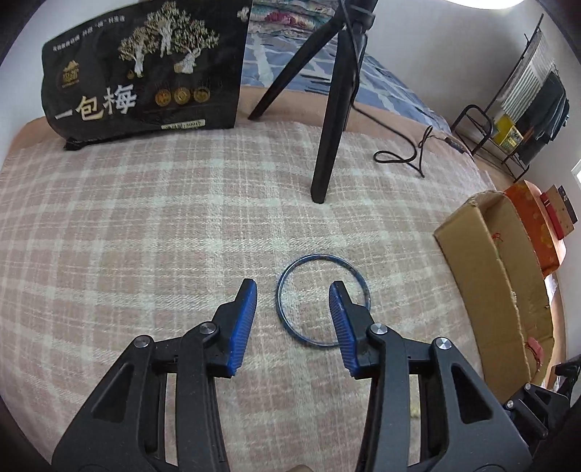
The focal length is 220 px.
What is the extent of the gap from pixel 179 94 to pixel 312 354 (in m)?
0.244

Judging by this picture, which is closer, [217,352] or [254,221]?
[217,352]

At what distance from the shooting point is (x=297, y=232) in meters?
0.173

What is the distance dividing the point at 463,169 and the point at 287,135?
0.360 metres

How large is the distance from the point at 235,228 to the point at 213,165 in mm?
68

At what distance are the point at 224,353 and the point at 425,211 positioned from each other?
25.1 centimetres

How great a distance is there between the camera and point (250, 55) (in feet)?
1.335

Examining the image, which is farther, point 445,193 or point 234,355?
point 445,193

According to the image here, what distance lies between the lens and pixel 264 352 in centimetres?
12.3

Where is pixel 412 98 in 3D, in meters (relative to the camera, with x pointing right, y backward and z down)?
(0.399, -0.564, -0.430)

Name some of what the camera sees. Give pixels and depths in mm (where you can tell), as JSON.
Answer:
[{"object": "box", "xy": [483, 253], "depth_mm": 149}, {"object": "plaid blanket", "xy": [145, 236], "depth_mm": 139}, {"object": "blue bangle", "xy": [323, 300]}, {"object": "tripod", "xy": [326, 145], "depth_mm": 179}, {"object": "bed", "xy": [182, 225], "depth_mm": 151}]

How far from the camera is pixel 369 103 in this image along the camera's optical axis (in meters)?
0.390

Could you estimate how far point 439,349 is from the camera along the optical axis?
5.7 cm

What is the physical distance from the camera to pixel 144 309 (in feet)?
0.377

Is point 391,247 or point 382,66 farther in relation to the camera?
point 382,66

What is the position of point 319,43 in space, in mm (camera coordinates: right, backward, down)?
(25, -146, -163)

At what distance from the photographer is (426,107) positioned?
54.5 cm

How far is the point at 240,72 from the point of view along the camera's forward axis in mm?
171
